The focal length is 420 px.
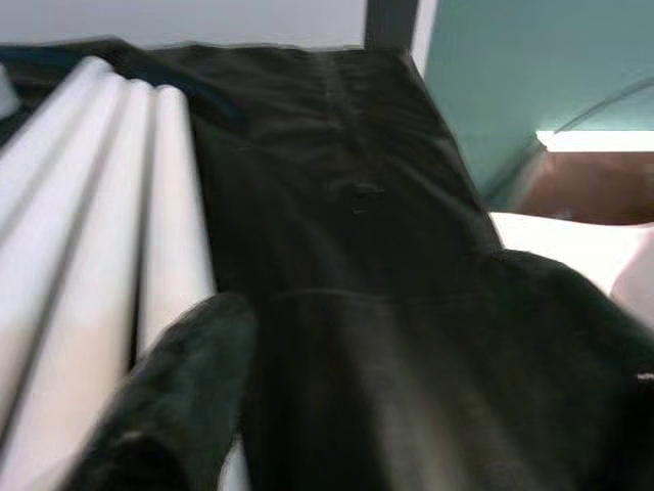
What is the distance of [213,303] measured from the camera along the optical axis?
9.0 cm

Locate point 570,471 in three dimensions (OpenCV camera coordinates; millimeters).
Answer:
(40, 38, 68)

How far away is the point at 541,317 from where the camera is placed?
0.246 feet

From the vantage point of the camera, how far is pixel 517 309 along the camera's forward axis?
0.263 ft

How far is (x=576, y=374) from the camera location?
64 millimetres

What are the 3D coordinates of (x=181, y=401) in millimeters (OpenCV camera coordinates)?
(-22, 24, 61)

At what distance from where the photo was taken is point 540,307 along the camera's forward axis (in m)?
0.076

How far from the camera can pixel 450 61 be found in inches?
24.68

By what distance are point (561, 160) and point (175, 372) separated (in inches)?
32.35

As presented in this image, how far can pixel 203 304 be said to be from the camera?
0.091 meters

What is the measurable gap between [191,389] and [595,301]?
0.223 feet

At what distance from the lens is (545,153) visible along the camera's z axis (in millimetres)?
735

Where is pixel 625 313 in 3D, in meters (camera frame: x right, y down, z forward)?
(0.048, 0.012, 0.067)

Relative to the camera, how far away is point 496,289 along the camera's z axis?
0.088m
